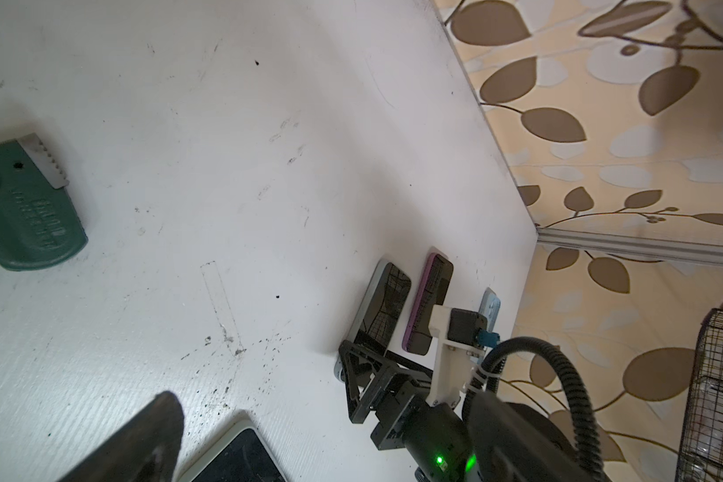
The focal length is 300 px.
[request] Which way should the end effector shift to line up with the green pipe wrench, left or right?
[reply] left
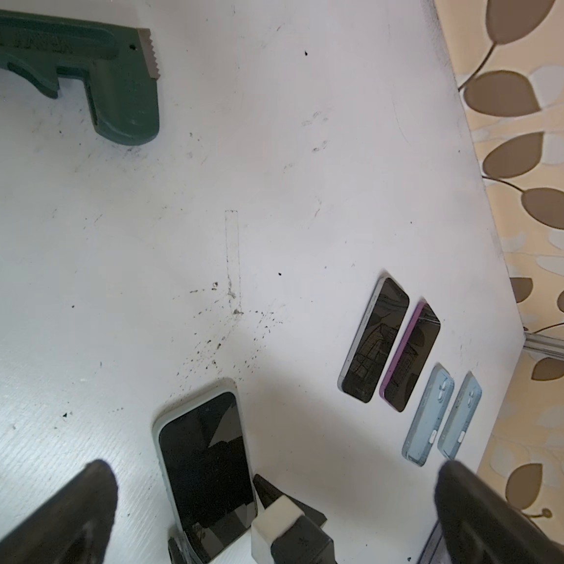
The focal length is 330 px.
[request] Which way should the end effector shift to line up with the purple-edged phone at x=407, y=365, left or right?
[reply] right
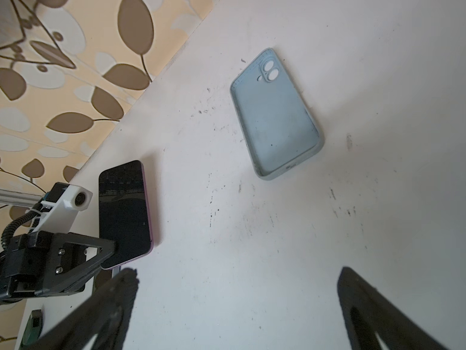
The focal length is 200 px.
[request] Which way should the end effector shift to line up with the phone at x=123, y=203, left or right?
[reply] left
